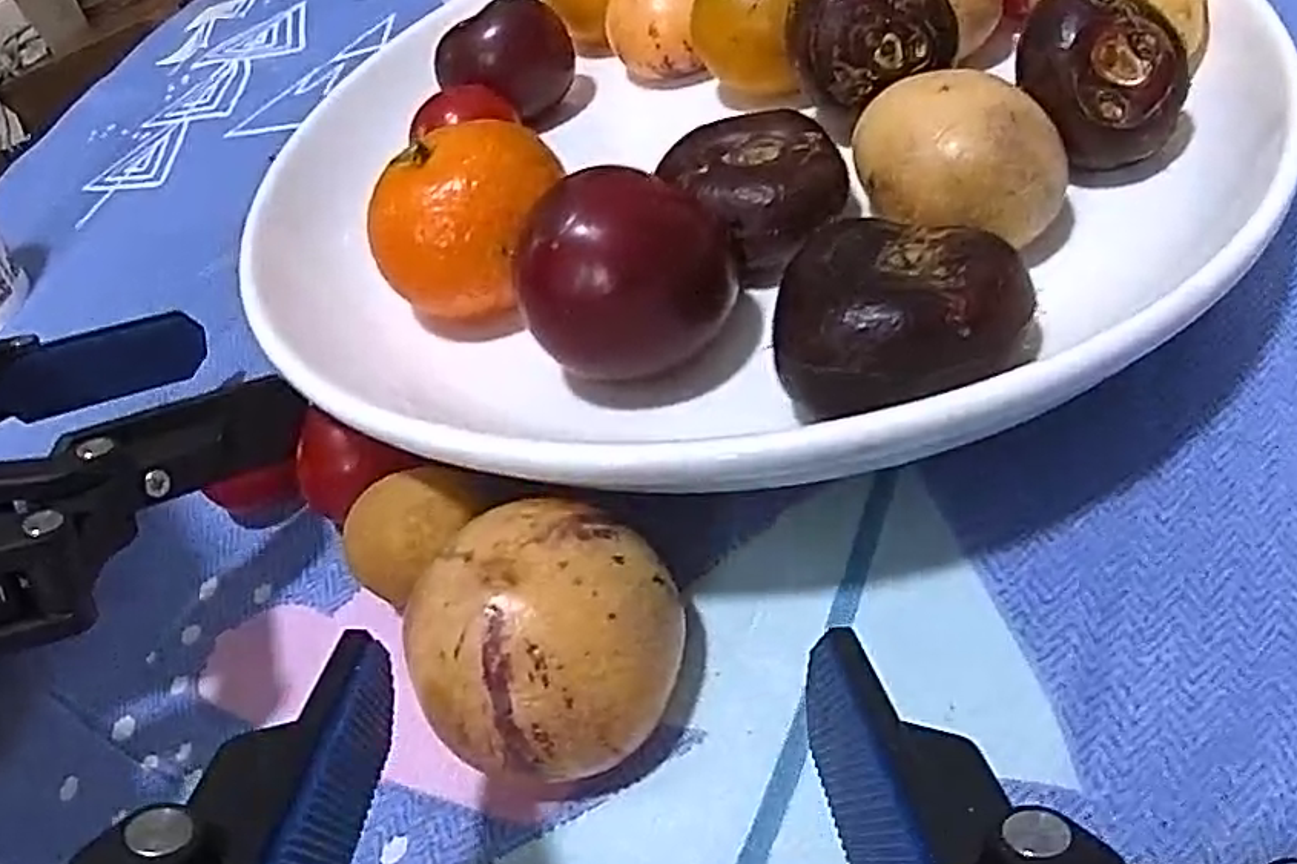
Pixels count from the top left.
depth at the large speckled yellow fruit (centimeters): 13
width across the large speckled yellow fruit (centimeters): 4
